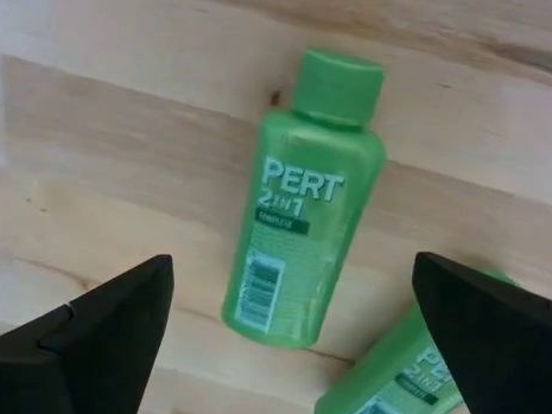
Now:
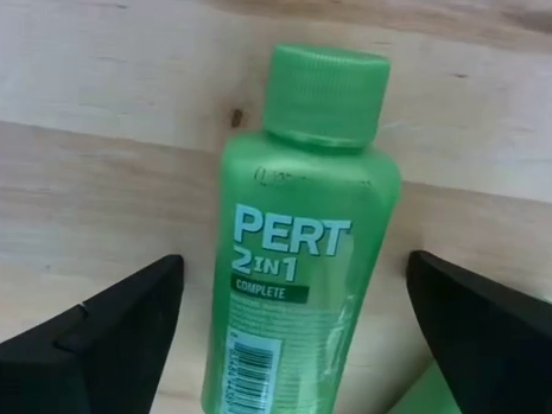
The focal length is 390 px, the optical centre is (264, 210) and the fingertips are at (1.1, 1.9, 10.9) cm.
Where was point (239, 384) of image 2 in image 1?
[251, 294]
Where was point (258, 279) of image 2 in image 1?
[274, 212]
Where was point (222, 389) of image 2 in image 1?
[239, 299]
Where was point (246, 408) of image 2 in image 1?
[254, 314]
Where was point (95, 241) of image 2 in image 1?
[161, 179]
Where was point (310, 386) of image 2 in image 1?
[302, 301]
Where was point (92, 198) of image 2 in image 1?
[162, 146]
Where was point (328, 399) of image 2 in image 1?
[312, 317]
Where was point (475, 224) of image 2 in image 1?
[447, 203]
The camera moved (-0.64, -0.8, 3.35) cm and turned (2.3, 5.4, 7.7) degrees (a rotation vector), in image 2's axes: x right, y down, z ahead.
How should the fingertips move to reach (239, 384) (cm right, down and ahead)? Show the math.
Same point in image 1: (251, 294)
Lens distortion: small
Corrected for the turn = (251, 294) rotated by (-2.3, -5.4, -7.7) degrees = (226, 315)
Disparity in y = 315 - 384 = -69 px
Pixels from centre = 315 - 210 = 105 px
Depth = (focal length × move down - pixels from centre × move ahead) / disparity = (390 × (-0.8) - 105 × 3.35) / (-69) = (-312 - 351.75) / (-69) = -663.75 / (-69) = 9.6 cm
Right of the camera = (x - centre x) × depth / focal length = (239 - 264) × 9.6 / 390 = -0.6 cm
Down from the camera = (y - centre y) × depth / focal length = (384 - 210) × 9.6 / 390 = 4.3 cm
Offset = (right, down, depth) - fingertips = (-0.6, 4.3, 9.6) - (1.1, 1.9, 10.9) = (-1.7, 2.4, -1.3) cm
Between the fingers? no
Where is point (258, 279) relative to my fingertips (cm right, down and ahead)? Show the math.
Same point in image 1: (274, 212)
Lens distortion: small
Corrected for the turn = (274, 212) rotated by (-2.3, -5.4, -7.7) degrees = (239, 229)
Disparity in y = 229 - 279 = -50 px
Pixels from centre = 229 - 210 = 19 px
Depth = (focal length × move down - pixels from centre × move ahead) / disparity = (390 × (-0.8) - 19 × 3.35) / (-50) = (-312 - 63.65) / (-50) = -375.65 / (-50) = 7.5 cm
Right of the camera = (x - centre x) × depth / focal length = (258 - 264) × 7.5 / 390 = -0.1 cm
Down from the camera = (y - centre y) × depth / focal length = (279 - 210) × 7.5 / 390 = 1.3 cm
Offset = (right, down, depth) - fingertips = (-0.1, 1.3, 7.5) - (1.1, 1.9, 10.9) = (-1.2, -0.6, -3.4) cm
Between the fingers? maybe
